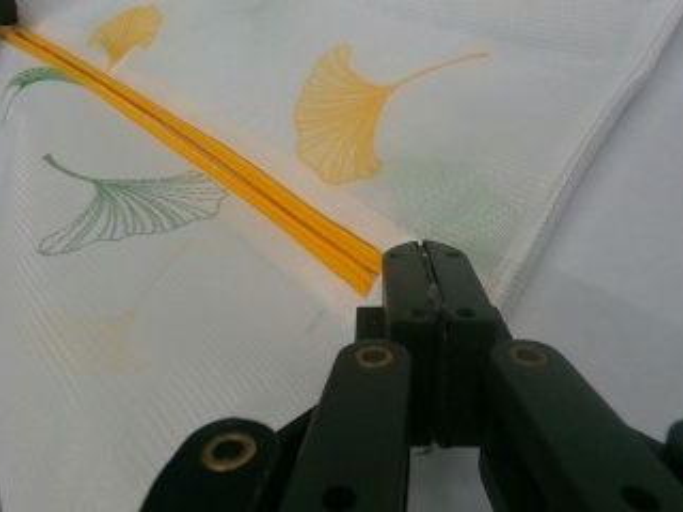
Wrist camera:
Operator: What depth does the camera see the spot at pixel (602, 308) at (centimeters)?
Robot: Looking through the camera, the spot at pixel (602, 308) is about 9.8 cm away.
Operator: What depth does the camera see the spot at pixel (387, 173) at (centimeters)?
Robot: Looking through the camera, the spot at pixel (387, 173) is about 11.9 cm away.
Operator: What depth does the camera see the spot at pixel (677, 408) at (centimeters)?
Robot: Looking through the camera, the spot at pixel (677, 408) is about 8.1 cm away.
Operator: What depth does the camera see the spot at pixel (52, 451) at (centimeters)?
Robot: Looking through the camera, the spot at pixel (52, 451) is about 13.8 cm away.
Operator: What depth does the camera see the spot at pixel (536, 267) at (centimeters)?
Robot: Looking through the camera, the spot at pixel (536, 267) is about 9.3 cm away.
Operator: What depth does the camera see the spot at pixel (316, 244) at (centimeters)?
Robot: Looking through the camera, the spot at pixel (316, 244) is about 12.0 cm away.
